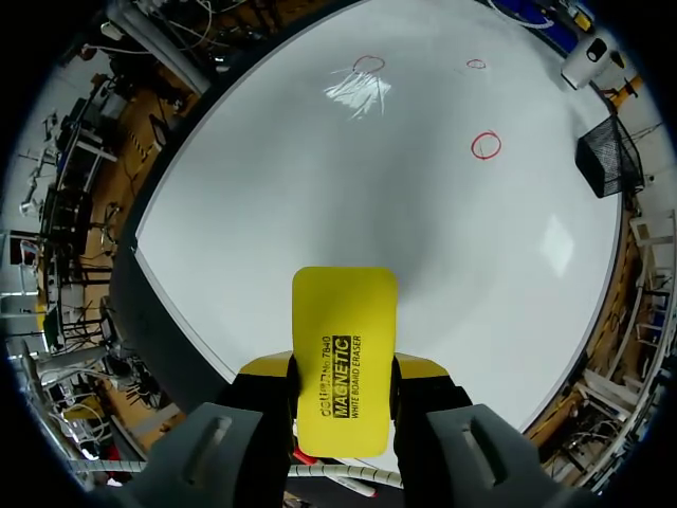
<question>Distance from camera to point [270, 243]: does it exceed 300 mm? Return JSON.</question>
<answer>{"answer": false}</answer>
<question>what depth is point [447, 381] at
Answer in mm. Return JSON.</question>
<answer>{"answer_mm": 69}</answer>
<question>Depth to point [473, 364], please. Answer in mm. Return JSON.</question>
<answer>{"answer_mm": 163}</answer>
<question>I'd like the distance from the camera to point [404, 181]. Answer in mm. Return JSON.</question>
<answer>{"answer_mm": 178}</answer>
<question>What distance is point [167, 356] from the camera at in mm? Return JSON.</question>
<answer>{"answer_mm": 208}</answer>
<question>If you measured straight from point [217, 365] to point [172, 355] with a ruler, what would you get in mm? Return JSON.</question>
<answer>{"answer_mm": 85}</answer>
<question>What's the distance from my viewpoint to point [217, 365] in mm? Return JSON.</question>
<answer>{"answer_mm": 196}</answer>
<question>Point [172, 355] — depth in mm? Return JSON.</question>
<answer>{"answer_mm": 206}</answer>
